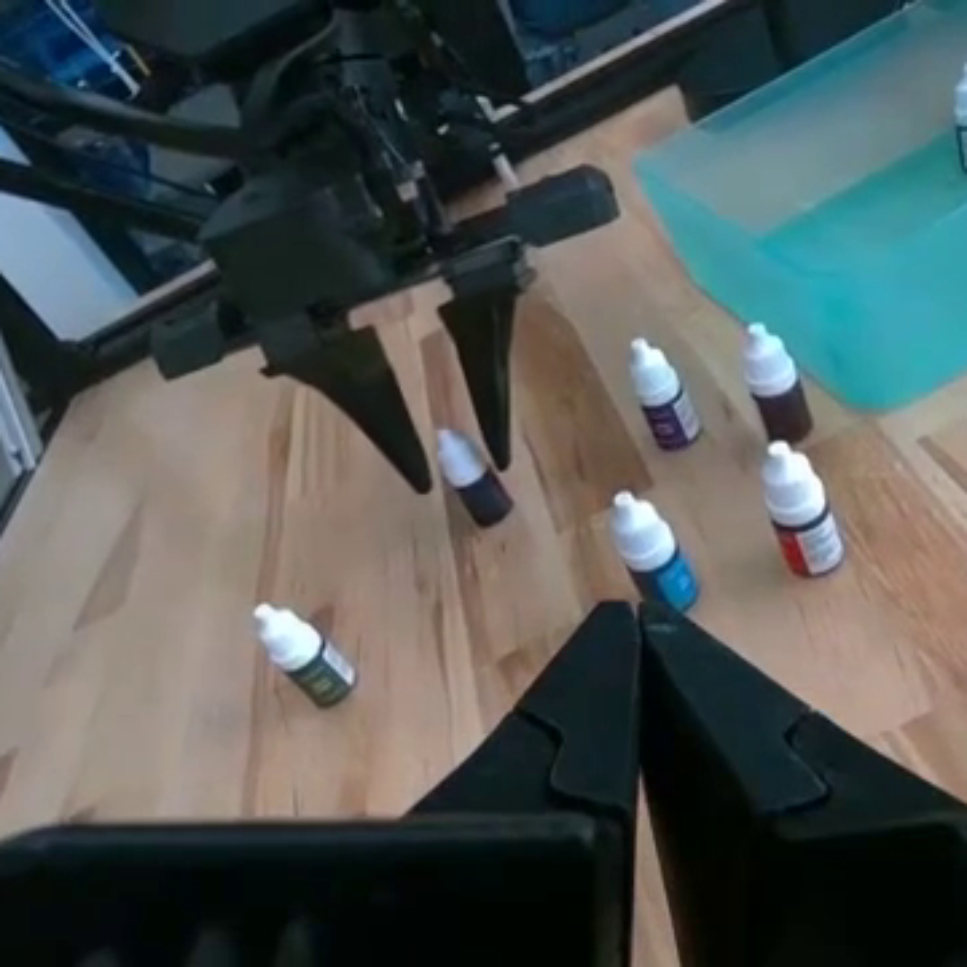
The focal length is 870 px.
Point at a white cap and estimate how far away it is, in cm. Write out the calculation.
Location: (643, 535)
Endpoints: (617, 494), (660, 566)
Apparent size = √((660 − 617)² + (566 − 494)²) = 84 px
Physical size ≈ 2.6 cm
Depth = focal length × physical size / apparent size = 870 × 2.6 / 84 = 26.9 cm
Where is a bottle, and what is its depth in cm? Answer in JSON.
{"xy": [310, 659], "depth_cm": 31.5}
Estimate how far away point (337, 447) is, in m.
0.480
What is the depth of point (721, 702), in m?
0.075
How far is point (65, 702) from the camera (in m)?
0.404
